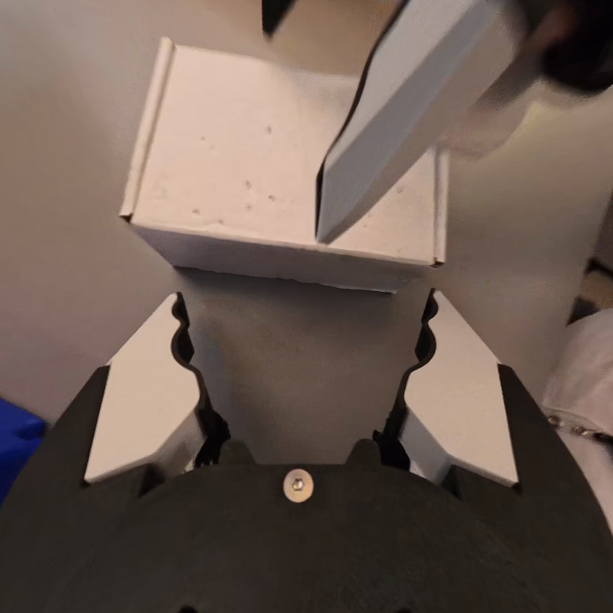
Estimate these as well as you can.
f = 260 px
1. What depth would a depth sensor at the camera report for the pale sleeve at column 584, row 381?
roughly 8.5 inches
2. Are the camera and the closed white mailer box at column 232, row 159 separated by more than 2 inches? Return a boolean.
true
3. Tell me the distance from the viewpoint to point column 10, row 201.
roughly 6.6 inches
